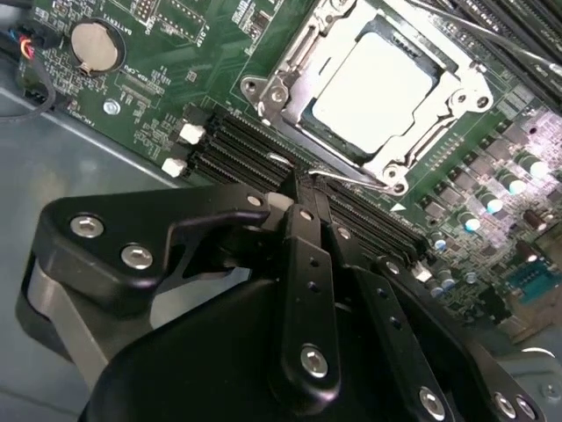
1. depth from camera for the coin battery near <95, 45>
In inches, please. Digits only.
5.9
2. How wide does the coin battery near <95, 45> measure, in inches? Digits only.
0.9
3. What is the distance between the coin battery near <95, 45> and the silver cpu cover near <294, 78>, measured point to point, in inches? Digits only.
3.5
